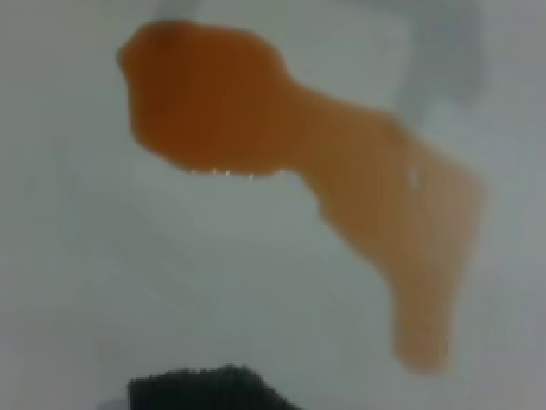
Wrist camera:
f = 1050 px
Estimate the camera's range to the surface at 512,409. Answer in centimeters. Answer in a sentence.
Seen from the camera, the surface at 512,409 lies at a depth of 26.9 centimeters.
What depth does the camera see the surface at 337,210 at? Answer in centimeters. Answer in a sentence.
Seen from the camera, the surface at 337,210 lies at a depth of 28.8 centimeters.
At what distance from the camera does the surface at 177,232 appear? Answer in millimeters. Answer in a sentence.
The surface at 177,232 sits 272 millimeters from the camera.
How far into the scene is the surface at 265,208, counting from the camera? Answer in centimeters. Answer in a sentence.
The surface at 265,208 is at a depth of 28.2 centimeters.
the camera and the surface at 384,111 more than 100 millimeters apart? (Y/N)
Y
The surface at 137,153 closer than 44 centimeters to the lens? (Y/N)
Y
